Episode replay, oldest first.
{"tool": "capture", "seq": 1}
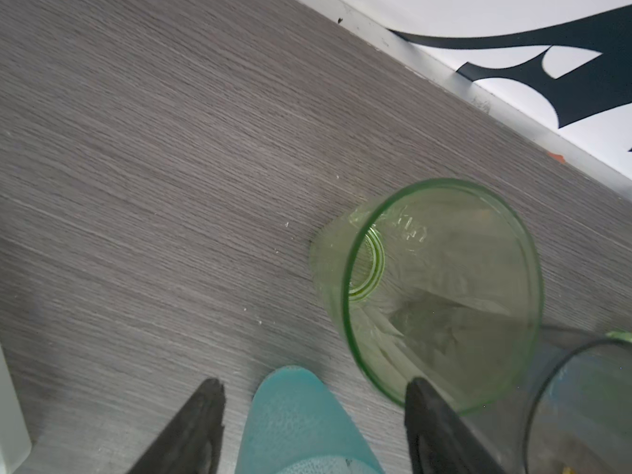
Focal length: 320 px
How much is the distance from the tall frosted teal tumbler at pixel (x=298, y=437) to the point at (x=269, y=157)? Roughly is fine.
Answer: 174 millimetres.
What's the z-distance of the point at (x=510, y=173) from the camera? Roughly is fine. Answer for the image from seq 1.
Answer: 288 millimetres.
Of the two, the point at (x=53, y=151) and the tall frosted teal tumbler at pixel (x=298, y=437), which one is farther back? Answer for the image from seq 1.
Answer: The point at (x=53, y=151).
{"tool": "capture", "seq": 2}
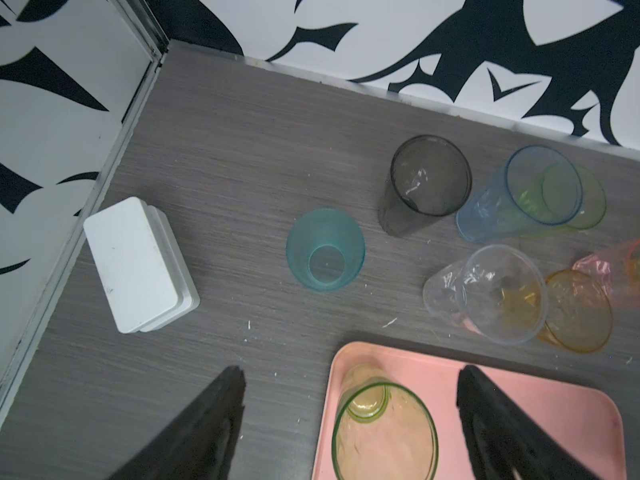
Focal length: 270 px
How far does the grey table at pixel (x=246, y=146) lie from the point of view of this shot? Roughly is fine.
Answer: 425 millimetres.
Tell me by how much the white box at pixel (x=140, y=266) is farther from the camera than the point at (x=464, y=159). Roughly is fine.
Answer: 76 millimetres.
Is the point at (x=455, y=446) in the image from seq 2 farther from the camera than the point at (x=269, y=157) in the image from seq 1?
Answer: Yep.
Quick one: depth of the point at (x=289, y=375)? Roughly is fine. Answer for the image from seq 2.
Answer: 356 millimetres.
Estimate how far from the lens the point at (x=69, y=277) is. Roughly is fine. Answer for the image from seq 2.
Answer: 393 millimetres.
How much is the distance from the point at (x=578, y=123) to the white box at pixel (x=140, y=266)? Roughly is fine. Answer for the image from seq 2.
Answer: 692 millimetres.
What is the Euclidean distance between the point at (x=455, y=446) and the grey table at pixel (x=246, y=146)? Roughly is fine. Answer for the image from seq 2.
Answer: 481 millimetres.
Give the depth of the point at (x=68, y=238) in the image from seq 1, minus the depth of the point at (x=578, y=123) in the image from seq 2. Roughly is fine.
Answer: -194 millimetres.
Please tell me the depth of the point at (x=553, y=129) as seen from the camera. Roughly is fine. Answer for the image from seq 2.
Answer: 435 millimetres.
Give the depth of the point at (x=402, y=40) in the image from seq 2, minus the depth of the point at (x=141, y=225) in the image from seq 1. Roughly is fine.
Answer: 151 millimetres.
